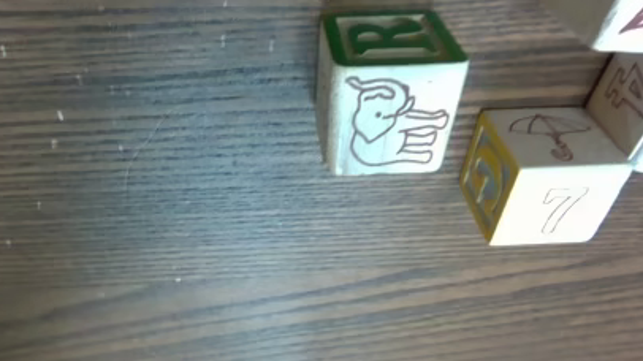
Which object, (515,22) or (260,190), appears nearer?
(515,22)

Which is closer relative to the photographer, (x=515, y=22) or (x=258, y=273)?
(x=515, y=22)

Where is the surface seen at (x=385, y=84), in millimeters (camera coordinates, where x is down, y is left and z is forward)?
(-21, -14, 118)

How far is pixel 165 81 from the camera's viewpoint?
143 millimetres

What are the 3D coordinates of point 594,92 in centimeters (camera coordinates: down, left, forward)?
(-2.5, -7.8, 16.1)

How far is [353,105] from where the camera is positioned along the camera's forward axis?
0.120m

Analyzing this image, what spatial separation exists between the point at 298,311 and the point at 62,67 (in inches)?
5.25

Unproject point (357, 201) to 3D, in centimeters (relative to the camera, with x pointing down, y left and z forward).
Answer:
(0.8, -1.2, 18.1)

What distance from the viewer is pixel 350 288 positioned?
21.0cm

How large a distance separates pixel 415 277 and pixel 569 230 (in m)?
0.069

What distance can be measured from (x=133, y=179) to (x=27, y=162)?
3.3 cm

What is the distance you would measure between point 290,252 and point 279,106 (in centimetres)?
6.3

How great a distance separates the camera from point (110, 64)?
0.137m

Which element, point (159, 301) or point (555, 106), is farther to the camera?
point (159, 301)

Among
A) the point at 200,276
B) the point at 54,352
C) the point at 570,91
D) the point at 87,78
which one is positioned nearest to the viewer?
the point at 87,78

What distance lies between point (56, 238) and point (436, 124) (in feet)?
0.445

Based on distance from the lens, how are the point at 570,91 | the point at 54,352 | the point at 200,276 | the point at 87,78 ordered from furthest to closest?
the point at 54,352 → the point at 200,276 → the point at 570,91 → the point at 87,78

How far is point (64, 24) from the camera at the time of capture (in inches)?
5.07

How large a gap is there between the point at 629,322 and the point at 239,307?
0.583 ft

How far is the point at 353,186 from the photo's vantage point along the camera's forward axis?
176 mm

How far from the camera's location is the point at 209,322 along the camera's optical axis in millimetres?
215

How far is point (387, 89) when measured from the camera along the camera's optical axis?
0.118 m

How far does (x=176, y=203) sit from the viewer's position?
0.171 metres
